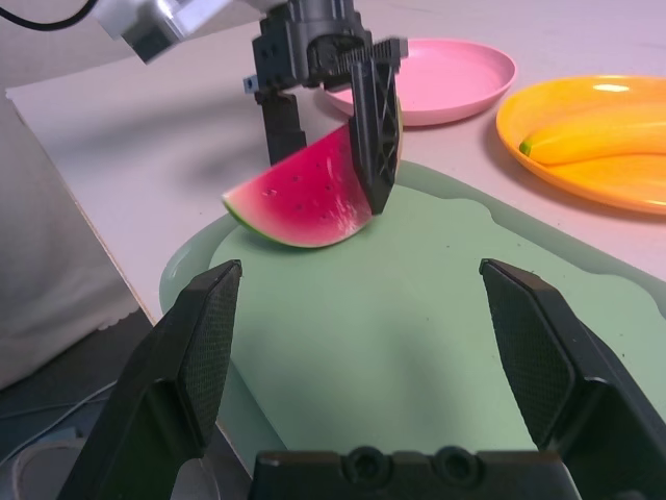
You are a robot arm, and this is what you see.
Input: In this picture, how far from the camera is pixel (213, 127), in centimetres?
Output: approximately 42.9 cm
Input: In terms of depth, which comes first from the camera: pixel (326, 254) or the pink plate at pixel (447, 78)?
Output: pixel (326, 254)
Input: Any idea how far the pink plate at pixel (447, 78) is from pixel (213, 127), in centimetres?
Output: approximately 25.5 cm
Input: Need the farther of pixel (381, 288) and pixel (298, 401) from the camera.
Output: pixel (381, 288)
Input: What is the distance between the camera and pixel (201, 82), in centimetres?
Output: approximately 53.3 cm
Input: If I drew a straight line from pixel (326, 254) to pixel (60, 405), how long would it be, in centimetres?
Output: approximately 121.3 cm
